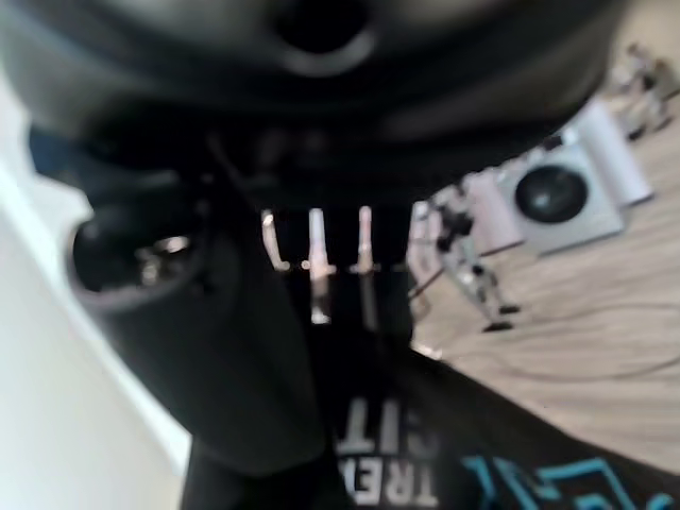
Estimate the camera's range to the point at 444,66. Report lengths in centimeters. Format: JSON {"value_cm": 4.8}
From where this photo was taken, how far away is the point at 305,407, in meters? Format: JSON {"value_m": 0.079}
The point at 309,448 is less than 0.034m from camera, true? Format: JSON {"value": false}
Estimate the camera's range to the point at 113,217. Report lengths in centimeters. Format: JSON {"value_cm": 5.3}
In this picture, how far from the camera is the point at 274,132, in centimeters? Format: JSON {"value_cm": 5.4}
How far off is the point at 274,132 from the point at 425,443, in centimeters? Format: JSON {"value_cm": 7.8}
